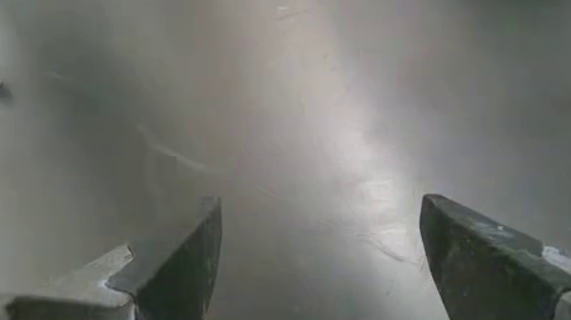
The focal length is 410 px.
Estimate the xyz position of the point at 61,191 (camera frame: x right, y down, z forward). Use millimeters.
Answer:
(-132, 19, 236)

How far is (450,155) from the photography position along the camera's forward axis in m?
0.22

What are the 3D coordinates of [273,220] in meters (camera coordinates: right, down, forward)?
(-0.006, 0.032, 0.219)

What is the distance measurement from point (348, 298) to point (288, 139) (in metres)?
0.09

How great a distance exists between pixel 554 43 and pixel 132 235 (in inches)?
10.60

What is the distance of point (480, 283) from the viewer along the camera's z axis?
0.261 feet

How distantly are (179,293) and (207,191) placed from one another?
15.4 cm

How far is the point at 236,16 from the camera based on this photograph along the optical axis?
265 mm

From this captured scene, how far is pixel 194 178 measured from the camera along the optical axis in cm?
23.1

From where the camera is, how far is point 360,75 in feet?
0.80

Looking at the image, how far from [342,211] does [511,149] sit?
98 mm

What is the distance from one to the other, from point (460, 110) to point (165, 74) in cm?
17.9

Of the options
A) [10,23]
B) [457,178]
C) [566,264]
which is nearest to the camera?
[566,264]

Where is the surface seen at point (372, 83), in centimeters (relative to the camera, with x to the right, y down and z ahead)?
(5.2, -4.6, 24.0)

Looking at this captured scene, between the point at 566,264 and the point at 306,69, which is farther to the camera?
the point at 306,69

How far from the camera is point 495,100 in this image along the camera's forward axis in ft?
0.75

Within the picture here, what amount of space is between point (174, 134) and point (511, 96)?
0.20 metres

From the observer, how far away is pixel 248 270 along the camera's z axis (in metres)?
0.21

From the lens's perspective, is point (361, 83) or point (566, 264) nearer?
point (566, 264)

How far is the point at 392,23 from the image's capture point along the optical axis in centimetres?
25.3

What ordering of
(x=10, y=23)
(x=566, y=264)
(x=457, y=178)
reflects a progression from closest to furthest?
(x=566, y=264) < (x=457, y=178) < (x=10, y=23)

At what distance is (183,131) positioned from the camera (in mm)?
241
